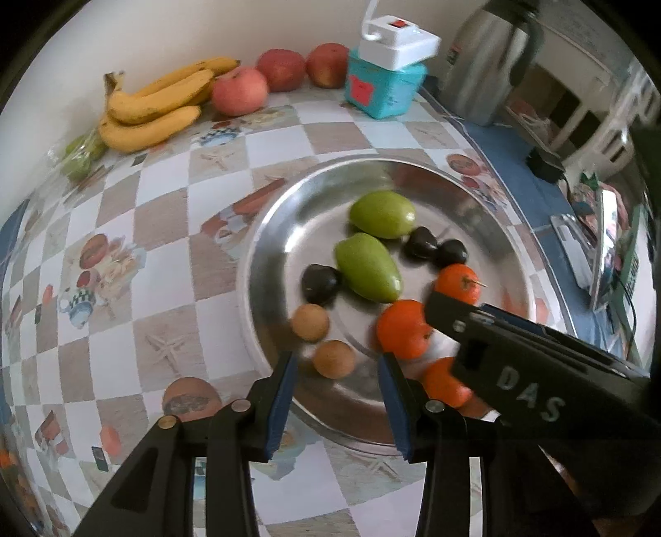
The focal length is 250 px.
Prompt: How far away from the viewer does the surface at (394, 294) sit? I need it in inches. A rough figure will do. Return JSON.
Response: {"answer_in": 7}

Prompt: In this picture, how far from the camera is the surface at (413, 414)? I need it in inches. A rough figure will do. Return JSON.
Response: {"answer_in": 3}

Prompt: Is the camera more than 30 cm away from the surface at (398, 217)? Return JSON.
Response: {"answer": false}

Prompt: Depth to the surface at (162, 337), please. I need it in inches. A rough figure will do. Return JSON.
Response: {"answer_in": 6}

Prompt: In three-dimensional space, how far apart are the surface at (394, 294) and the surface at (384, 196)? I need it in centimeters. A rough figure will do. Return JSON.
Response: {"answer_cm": 8}

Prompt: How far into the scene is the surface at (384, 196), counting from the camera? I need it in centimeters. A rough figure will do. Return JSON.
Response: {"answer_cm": 18}

